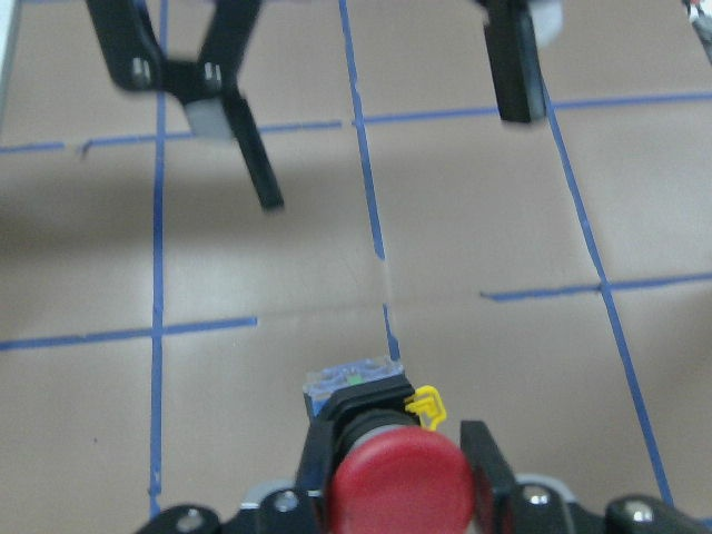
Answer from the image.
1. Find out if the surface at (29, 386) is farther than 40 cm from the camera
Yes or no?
Yes.
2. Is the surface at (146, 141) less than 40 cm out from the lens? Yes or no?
No.
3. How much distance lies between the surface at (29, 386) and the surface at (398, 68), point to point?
55.0 cm.
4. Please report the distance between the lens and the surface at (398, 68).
66.1 cm.
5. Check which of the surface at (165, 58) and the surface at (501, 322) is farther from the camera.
The surface at (501, 322).
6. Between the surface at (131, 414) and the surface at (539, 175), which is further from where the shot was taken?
The surface at (539, 175).
